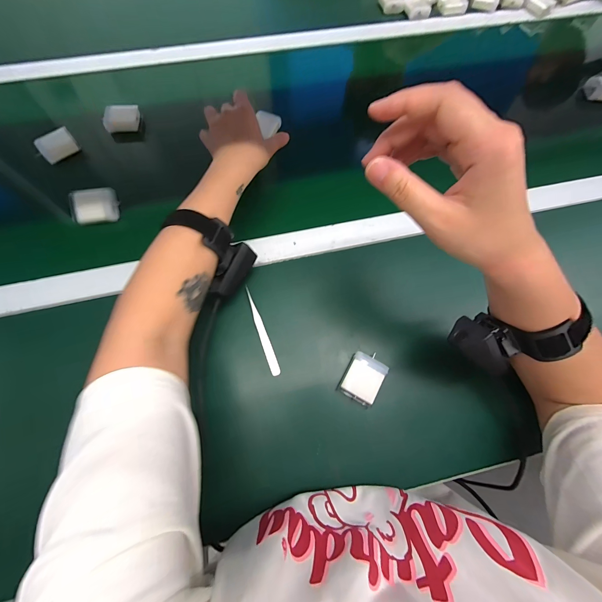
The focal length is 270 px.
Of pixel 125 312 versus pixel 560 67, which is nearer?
pixel 125 312

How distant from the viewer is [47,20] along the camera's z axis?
1.921 ft

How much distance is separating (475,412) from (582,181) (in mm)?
1452

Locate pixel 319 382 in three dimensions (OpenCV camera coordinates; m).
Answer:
(0.022, 0.099, 0.331)

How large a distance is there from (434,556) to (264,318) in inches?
10.52

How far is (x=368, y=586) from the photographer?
0.187 m

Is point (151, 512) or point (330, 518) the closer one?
point (151, 512)

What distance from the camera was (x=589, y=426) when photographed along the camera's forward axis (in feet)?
0.768

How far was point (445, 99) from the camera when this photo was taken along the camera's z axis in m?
0.149

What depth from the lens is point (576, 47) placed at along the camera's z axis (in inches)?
43.77

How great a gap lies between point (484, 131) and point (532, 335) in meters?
0.171

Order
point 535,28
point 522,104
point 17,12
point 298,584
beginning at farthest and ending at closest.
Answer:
1. point 522,104
2. point 535,28
3. point 17,12
4. point 298,584

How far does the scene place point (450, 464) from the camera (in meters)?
0.311

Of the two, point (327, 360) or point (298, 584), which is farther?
point (327, 360)

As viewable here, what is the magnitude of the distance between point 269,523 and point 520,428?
11.04 inches

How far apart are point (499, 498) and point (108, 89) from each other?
2038 mm

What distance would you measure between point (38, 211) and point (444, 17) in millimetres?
1060

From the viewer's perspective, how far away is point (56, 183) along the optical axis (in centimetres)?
136.1

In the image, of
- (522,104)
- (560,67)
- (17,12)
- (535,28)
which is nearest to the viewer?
(17,12)

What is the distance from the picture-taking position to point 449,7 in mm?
570

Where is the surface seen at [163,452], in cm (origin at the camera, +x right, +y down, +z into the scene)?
(-8.8, 9.7, 17.5)

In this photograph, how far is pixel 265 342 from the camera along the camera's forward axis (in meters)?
0.340

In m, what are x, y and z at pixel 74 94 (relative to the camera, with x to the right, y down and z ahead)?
(-1.058, -0.967, 1.285)
